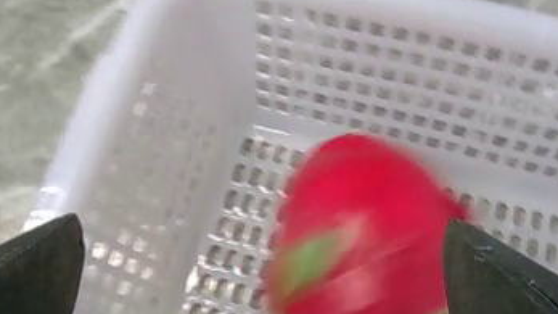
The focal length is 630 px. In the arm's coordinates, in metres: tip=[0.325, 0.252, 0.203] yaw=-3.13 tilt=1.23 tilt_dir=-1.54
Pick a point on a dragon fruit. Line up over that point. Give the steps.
Dragon fruit: at (365, 276)
Where the gripper would land: (290, 305)
Error right in the picture ≈ 0.031 m
Error up in the picture ≈ 0.010 m
Picture right, in the arm's axes = (cos(yaw), sin(yaw)) = (cos(-3.13), sin(-3.13)) = (-1.000, -0.012)
Picture up, in the arm's axes = (-sin(yaw), cos(yaw)) = (0.012, -1.000)
Move = error right × picture right + error up × picture up = 0.031 × (-1.000, -0.012) + 0.010 × (0.012, -1.000) = (-0.031, -0.010) m
Goal = tip + move = (0.325, 0.252) + (-0.031, -0.010) = (0.294, 0.242) m
Distance to move = √((-0.031)² + (-0.010)²) = 0.033 m
Already lined up (within 0.02 m)? 0.033 ≥ 0.02, so no
